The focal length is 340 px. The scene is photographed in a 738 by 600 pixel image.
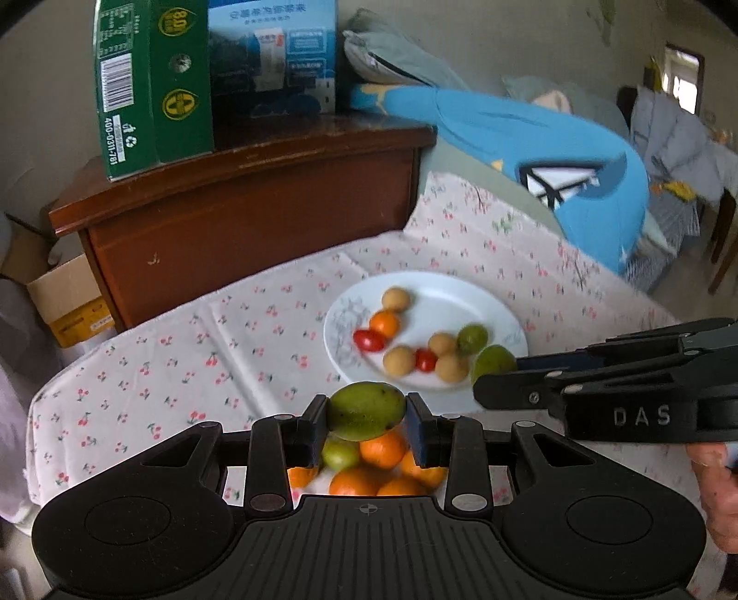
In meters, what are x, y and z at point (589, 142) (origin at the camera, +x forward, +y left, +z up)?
(0.279, -0.237, 0.189)

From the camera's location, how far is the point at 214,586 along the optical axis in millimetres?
36

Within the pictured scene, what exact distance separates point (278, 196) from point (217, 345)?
0.184m

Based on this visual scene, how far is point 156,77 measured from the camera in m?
0.210

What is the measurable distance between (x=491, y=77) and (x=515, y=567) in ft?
3.996

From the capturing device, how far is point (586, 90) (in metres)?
1.103

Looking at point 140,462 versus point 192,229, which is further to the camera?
point 192,229

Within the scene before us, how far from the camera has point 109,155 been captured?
22.8 centimetres

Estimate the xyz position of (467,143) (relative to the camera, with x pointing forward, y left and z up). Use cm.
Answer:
(40.5, -13.1, 23.4)

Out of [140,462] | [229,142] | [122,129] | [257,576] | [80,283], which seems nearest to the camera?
[257,576]

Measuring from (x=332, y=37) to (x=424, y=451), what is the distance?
2.023 feet

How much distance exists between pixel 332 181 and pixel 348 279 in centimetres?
12.8

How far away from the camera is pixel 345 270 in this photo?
43.7 centimetres

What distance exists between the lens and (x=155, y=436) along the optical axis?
0.242 metres

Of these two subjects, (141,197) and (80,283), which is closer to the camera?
(141,197)

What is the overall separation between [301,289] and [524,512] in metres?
0.374

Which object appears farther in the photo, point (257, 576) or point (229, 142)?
point (229, 142)

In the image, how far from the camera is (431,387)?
11.61 inches

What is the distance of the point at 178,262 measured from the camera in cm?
34.3

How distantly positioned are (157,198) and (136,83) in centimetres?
12.1

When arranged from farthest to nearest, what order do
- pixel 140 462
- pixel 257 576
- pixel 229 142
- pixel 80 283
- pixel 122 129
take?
pixel 80 283 → pixel 229 142 → pixel 122 129 → pixel 140 462 → pixel 257 576

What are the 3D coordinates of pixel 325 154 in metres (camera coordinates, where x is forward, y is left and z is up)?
(0.362, 0.051, 0.188)

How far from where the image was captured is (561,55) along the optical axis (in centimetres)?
95.2
